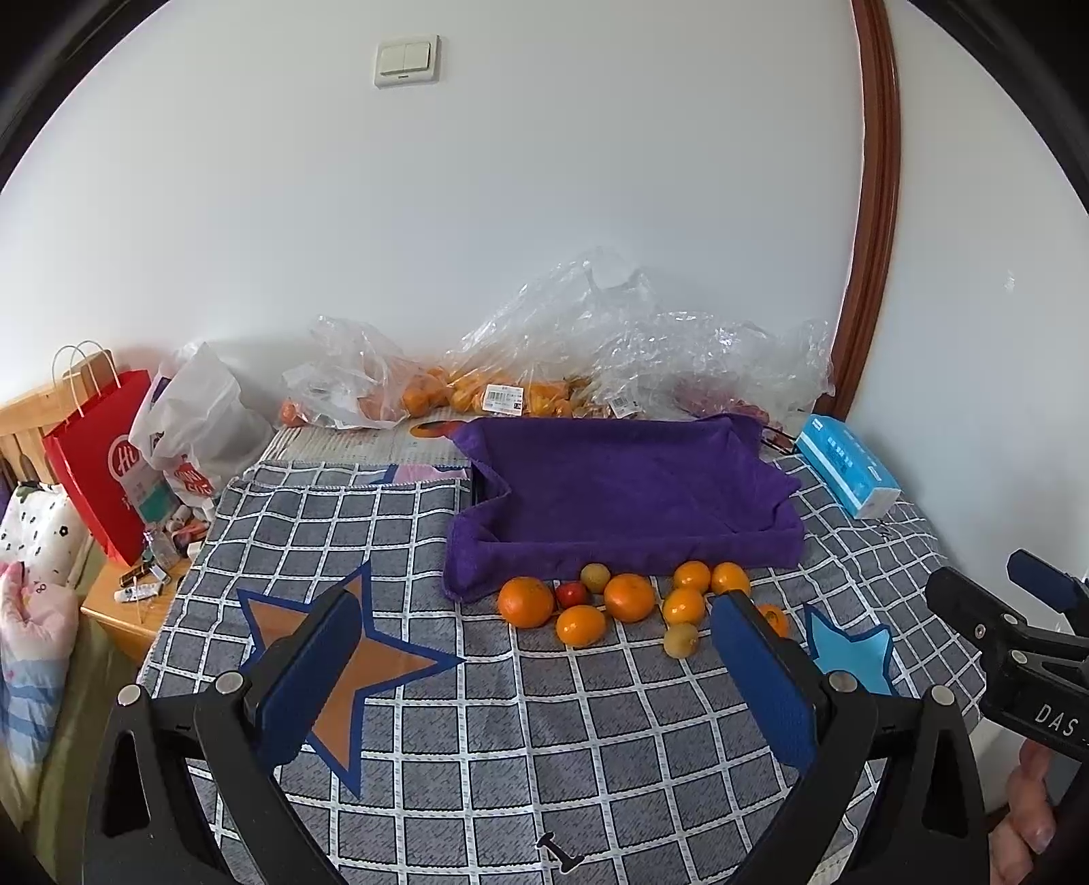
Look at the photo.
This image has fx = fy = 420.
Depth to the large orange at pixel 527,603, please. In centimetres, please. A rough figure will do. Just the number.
29
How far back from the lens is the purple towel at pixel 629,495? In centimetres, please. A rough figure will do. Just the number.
43
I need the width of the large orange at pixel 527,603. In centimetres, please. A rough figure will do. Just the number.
4
